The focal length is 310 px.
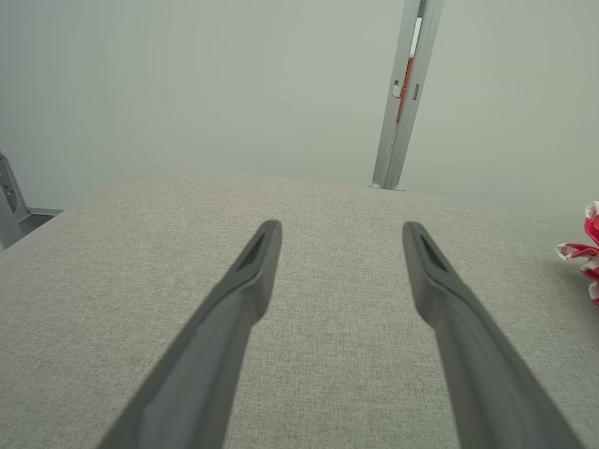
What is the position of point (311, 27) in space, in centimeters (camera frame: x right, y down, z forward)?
(2.5, -41.8, 62.8)

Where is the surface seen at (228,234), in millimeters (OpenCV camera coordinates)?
(-75, 10, 334)

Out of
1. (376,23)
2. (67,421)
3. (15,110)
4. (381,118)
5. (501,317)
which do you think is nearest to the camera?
(67,421)

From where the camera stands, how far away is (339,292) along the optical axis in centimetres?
26.7

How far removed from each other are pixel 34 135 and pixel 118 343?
84.3 centimetres

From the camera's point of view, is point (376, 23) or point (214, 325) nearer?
point (214, 325)

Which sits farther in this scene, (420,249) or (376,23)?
(376,23)

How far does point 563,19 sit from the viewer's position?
0.56 meters

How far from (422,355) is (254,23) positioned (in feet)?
2.27

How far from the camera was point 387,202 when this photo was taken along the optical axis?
1.372ft

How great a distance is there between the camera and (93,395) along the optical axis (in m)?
0.20

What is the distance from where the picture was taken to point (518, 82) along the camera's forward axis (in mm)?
637

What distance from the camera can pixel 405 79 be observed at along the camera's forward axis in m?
0.66

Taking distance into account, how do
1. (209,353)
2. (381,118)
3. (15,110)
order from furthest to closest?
(15,110), (381,118), (209,353)

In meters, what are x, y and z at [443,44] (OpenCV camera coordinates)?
(0.314, -0.394, 0.616)

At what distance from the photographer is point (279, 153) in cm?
77.7

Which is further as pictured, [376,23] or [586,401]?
[376,23]

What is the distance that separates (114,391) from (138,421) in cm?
18.4

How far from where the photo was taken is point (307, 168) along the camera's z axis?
0.79m

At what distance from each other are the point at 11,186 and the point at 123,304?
35.18 inches

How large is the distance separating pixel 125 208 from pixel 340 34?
0.55m

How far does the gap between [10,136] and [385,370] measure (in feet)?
3.41

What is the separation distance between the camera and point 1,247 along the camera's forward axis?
2.200 ft
